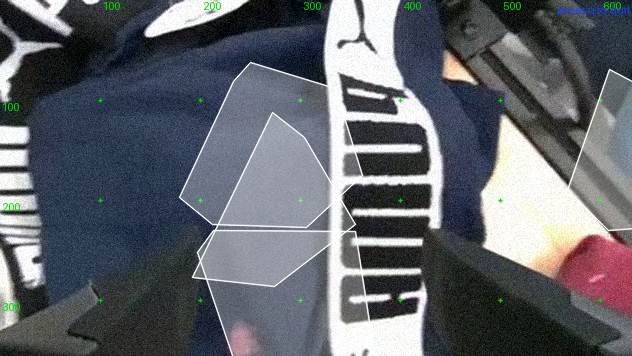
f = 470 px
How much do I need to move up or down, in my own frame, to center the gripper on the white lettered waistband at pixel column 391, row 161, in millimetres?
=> up 13
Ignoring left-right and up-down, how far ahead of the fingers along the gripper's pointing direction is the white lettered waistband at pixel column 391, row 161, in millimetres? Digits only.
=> 24
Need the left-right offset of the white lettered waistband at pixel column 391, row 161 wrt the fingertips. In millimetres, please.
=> right 23
